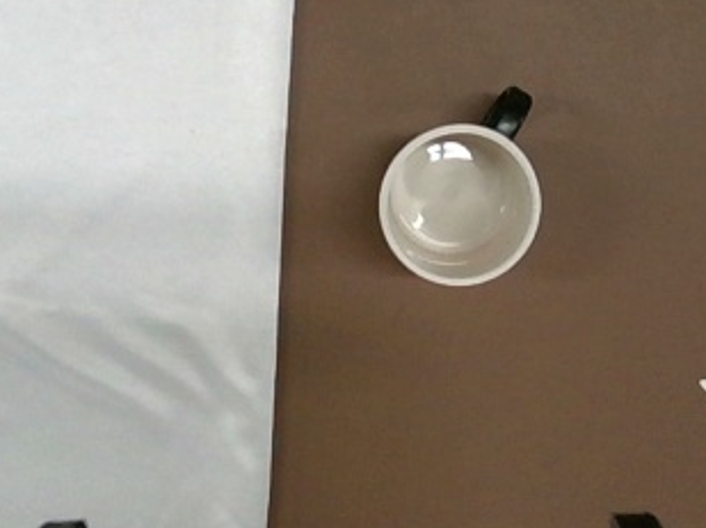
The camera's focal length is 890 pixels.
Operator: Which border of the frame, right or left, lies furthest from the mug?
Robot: left
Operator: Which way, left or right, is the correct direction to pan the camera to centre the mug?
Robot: right
